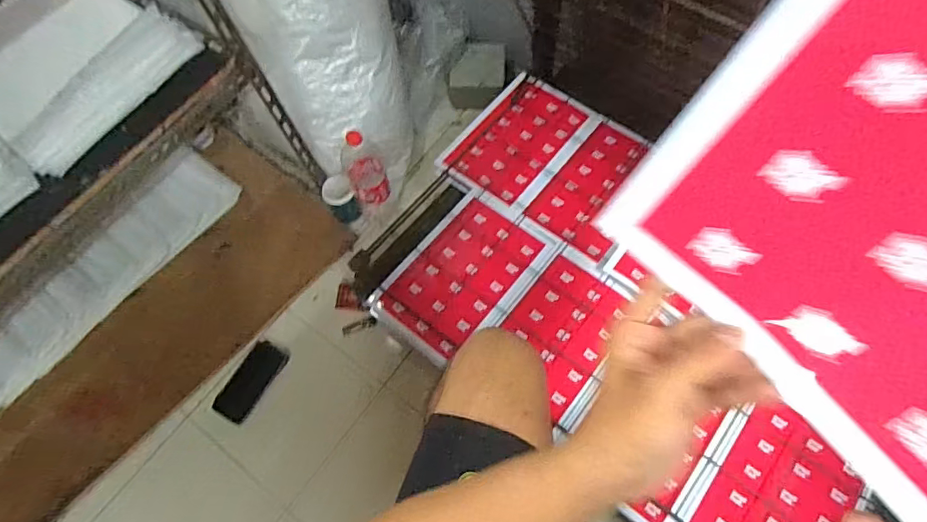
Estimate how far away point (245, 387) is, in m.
1.13
